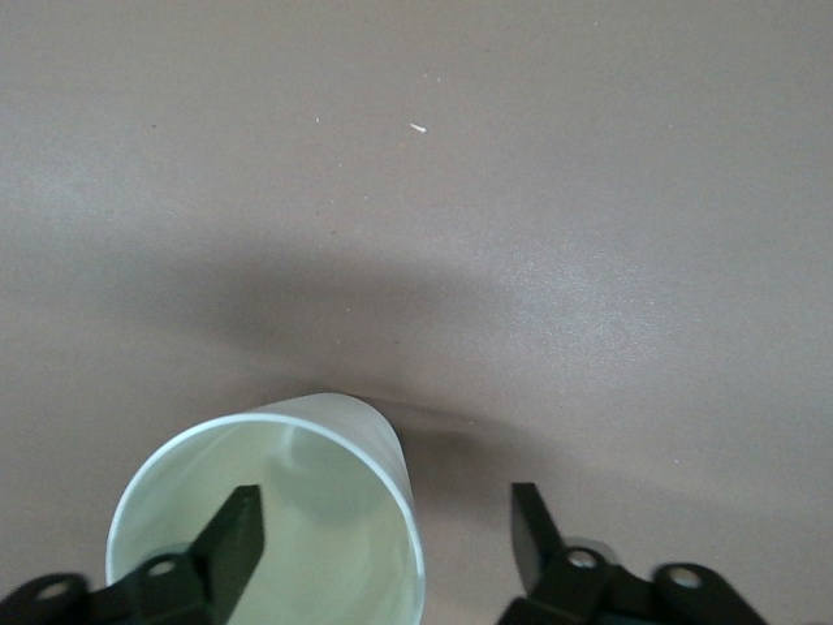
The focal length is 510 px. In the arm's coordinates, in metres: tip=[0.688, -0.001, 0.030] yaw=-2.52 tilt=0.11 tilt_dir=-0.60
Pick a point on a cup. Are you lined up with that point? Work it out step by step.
Cup: pixel (322, 455)
Spot straight below the gripper: (394, 465)
Gap right in the picture ≈ -0.028 m
Gap up in the picture ≈ 0.004 m
Picture right, in the arm's axes = (cos(yaw), sin(yaw)) = (cos(-2.52), sin(-2.52)) = (-0.813, -0.582)
Picture up, in the arm's axes = (-sin(yaw), cos(yaw)) = (0.582, -0.813)
Move = gap right · picture right + gap up · picture up = -0.028 · (-0.813, -0.582) + 0.004 · (0.582, -0.813) = (0.025, 0.013) m
New position = tip + move = (0.688, -0.001) + (0.025, 0.013) = (0.713, 0.012) m
Distance to move = √(0.025² + 0.013²) = 0.028 m
Lined up (within 0.02 m)? 0.028 ≥ 0.02, so no
